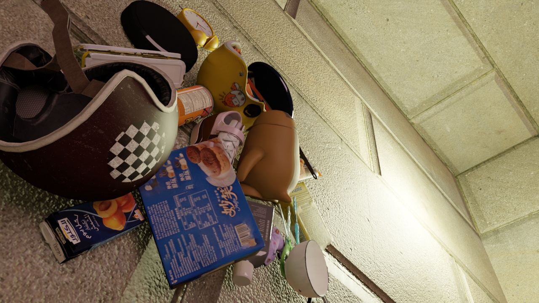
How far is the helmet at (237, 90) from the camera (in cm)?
95.0
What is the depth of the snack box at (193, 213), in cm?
63.4
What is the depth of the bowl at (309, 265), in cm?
79.3
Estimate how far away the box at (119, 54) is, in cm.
76.5
